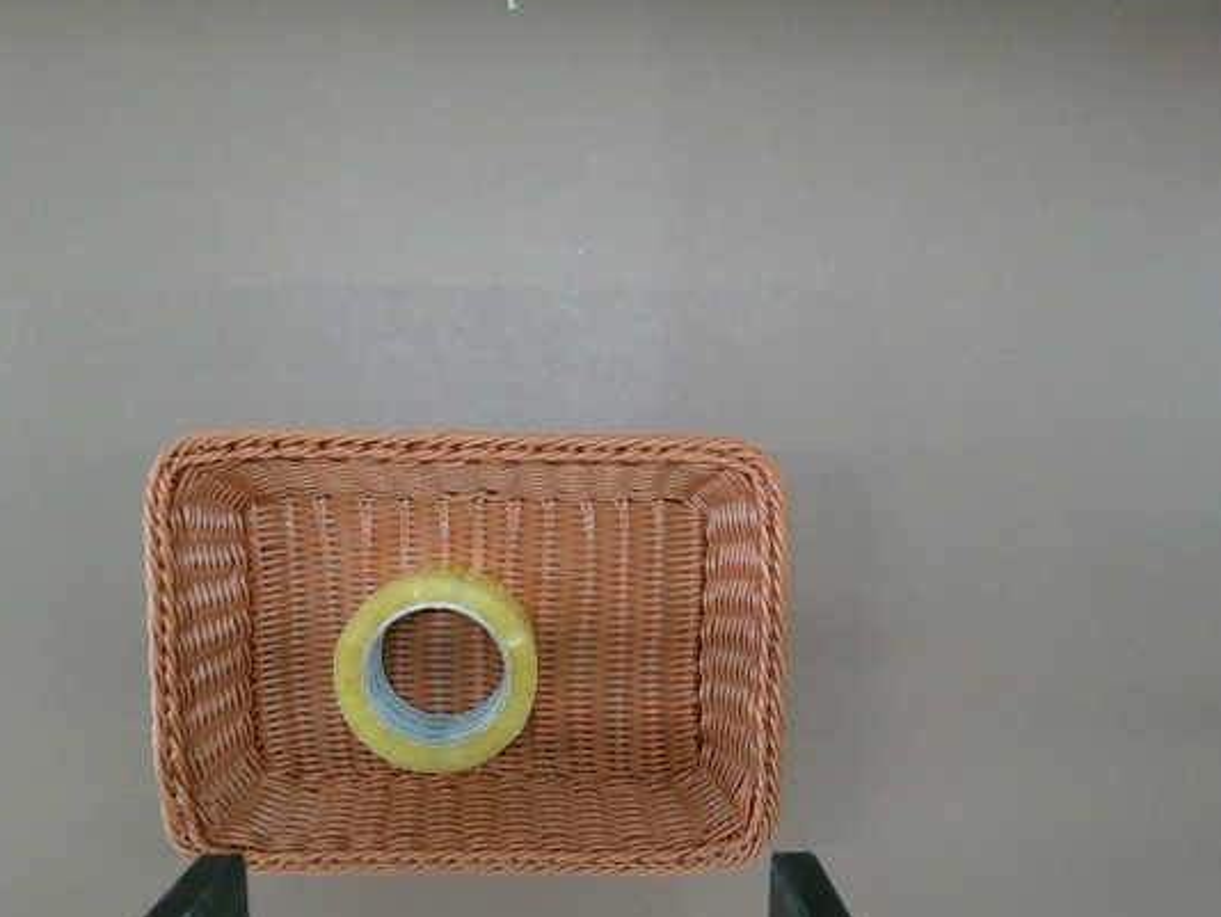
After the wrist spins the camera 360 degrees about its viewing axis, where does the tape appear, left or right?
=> left
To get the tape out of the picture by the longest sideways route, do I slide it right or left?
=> right
